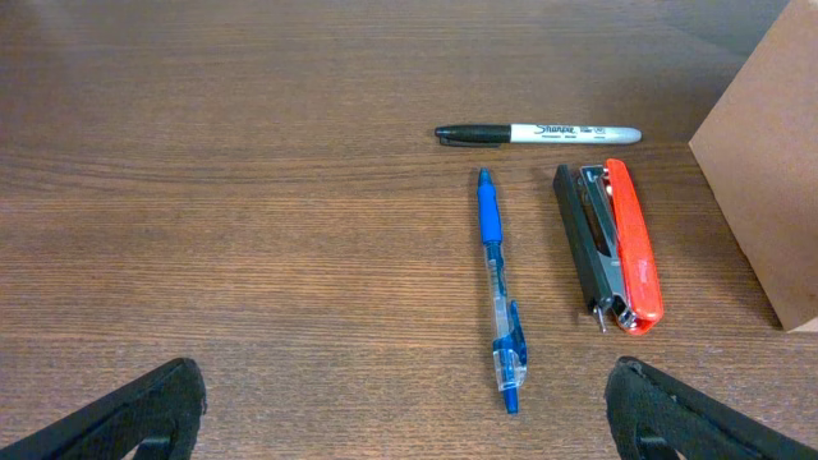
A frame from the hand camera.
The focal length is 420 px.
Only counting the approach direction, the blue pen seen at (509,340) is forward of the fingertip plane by 8.6 cm.
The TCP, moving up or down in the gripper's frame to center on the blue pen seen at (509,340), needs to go 6.4 cm down.
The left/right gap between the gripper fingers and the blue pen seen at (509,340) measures 4.9 cm right.
